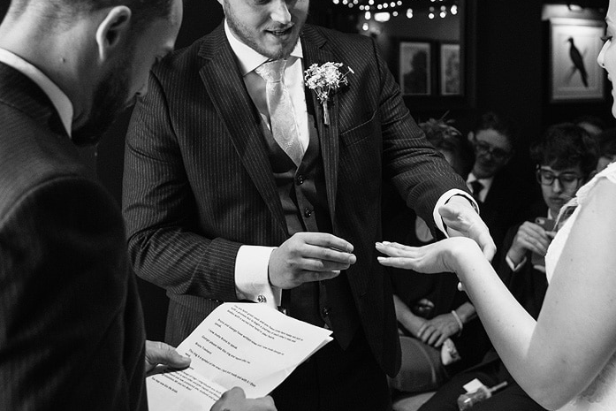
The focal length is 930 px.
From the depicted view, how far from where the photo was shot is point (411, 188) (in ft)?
7.81

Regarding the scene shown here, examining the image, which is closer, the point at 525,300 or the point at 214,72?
the point at 214,72

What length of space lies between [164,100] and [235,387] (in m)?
0.92

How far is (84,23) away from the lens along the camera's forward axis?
111cm

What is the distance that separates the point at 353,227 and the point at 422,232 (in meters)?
2.04

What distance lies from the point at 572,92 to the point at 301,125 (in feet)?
17.1

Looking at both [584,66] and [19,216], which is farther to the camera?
[584,66]

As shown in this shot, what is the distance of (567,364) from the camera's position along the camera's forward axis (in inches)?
61.2

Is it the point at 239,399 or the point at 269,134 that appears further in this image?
the point at 269,134

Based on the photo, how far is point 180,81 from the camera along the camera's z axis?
2.23m

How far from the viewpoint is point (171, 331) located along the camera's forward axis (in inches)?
92.2

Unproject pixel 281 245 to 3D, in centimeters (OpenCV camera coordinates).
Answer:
(-6, 9, 205)

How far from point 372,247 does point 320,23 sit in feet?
9.13

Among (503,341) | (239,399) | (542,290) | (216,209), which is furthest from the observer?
(542,290)

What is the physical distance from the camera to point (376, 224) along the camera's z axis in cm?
235

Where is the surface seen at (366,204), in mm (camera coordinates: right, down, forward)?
(144, -2, 2271)

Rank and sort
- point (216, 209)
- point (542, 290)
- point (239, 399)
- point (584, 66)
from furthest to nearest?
point (584, 66), point (542, 290), point (216, 209), point (239, 399)

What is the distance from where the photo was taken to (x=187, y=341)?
175cm

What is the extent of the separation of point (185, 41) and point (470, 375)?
198cm

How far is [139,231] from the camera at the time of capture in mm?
2206

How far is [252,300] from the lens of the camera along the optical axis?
210 cm

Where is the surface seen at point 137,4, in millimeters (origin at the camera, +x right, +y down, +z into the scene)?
(-209, -247, 1146)

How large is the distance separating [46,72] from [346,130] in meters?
1.19
